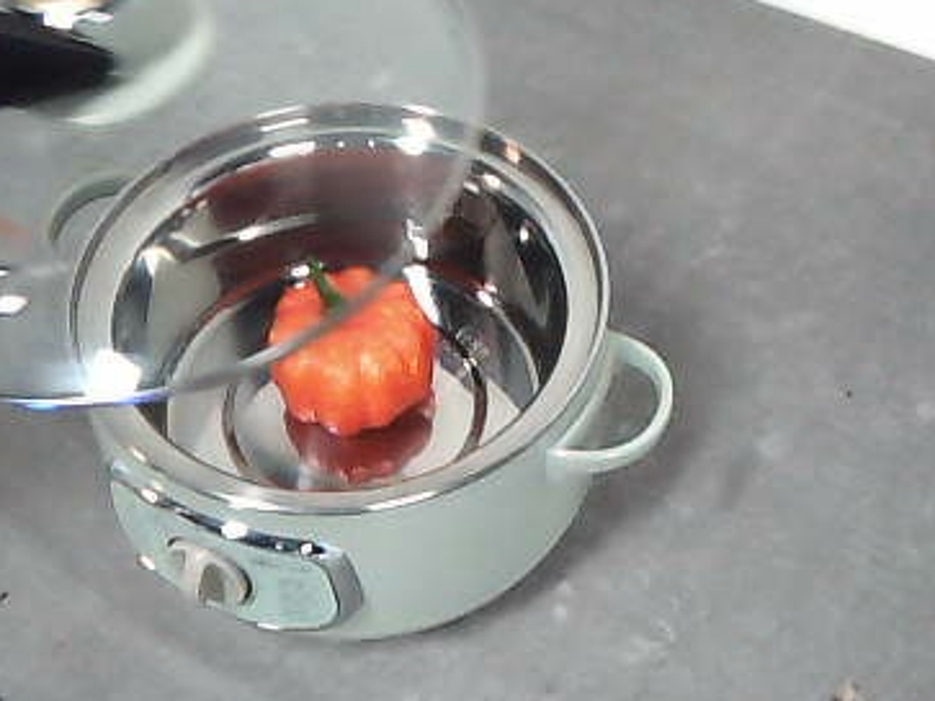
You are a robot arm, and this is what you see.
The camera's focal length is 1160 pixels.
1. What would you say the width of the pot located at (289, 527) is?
9.4 inches
